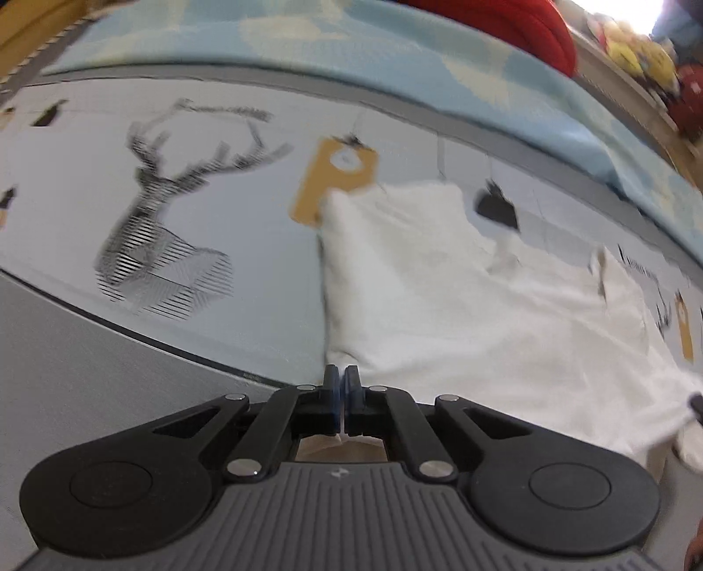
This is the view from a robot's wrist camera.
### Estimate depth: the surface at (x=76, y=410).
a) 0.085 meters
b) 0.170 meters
b

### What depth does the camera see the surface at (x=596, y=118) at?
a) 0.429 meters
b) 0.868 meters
a

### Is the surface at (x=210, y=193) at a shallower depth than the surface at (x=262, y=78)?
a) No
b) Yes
b

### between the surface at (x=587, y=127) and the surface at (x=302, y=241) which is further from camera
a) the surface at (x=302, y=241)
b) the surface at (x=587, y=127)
b

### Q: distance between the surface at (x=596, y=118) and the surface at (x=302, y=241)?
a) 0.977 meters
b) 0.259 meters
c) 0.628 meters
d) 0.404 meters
c

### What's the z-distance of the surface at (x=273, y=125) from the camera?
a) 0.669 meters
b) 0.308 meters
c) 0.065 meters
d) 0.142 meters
b

